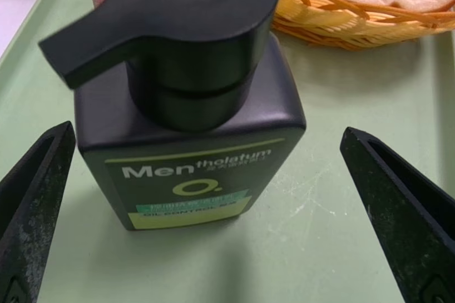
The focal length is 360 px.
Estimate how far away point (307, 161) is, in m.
0.20
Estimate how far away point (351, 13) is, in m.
0.18
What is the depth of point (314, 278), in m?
0.17
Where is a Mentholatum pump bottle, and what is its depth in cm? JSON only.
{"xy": [169, 62], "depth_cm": 6.9}
